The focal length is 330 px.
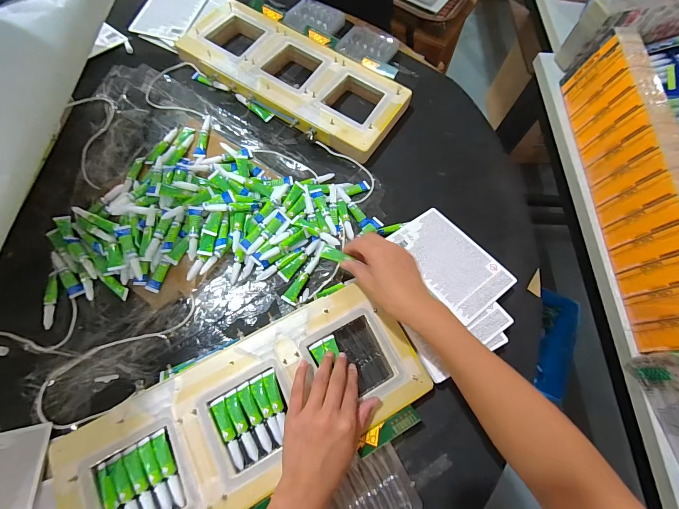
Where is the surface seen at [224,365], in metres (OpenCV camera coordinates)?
(-0.144, 0.139, 0.415)

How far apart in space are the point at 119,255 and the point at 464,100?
0.648m

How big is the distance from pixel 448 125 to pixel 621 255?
1.145ft

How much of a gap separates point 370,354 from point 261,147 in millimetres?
390

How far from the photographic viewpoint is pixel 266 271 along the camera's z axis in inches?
19.39

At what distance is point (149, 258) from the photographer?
0.471 m

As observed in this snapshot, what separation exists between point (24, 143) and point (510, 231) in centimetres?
66.9

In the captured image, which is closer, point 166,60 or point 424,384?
point 424,384

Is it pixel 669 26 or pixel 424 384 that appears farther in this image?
pixel 669 26

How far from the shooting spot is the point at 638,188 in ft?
1.579

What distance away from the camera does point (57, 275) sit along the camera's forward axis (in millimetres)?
472

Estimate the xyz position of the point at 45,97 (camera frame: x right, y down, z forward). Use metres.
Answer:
(-0.359, -0.192, 0.394)

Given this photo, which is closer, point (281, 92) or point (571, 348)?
point (281, 92)

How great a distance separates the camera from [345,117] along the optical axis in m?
0.558

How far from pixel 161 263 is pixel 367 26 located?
2.006 feet

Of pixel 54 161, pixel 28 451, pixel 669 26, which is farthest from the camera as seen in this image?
pixel 669 26

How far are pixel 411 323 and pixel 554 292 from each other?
122.9 cm

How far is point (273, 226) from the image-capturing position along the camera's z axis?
1.615ft

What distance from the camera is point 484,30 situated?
177.5 cm

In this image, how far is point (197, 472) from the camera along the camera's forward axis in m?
0.377

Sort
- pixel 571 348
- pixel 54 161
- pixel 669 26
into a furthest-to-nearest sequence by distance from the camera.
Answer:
pixel 571 348 → pixel 669 26 → pixel 54 161

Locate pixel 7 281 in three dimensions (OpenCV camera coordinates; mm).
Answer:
(-480, 39, 475)

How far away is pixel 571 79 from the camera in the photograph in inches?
24.37
